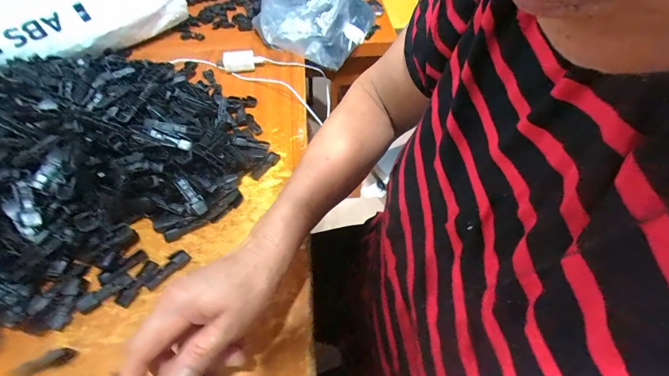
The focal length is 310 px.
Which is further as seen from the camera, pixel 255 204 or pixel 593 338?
pixel 255 204

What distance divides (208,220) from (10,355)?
211 mm

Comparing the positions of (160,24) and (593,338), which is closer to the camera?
(593,338)

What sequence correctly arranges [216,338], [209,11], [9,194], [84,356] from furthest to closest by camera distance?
[209,11], [9,194], [84,356], [216,338]

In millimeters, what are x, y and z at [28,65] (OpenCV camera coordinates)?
(-400, -160, 409)

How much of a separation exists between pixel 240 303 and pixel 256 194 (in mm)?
201

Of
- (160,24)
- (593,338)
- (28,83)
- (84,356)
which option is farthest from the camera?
(160,24)

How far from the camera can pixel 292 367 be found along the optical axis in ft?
0.954

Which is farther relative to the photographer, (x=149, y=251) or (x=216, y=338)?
(x=149, y=251)

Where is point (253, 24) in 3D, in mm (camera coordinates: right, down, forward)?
(-178, -357, 684)

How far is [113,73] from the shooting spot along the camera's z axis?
0.454 meters

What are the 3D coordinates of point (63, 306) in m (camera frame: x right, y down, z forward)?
(-0.274, 0.120, 0.317)

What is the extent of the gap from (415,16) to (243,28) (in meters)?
0.554

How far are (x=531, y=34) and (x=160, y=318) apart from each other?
0.293 meters

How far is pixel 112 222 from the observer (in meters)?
0.354

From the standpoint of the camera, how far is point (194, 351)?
0.738 ft

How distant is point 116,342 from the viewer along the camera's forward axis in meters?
0.304

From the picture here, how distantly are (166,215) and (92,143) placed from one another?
11.9cm

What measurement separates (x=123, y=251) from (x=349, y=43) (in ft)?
1.751

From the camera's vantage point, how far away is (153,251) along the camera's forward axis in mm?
360

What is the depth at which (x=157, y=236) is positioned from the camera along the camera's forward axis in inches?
14.79

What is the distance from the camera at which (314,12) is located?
0.544 meters

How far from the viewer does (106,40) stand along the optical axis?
57.7 cm
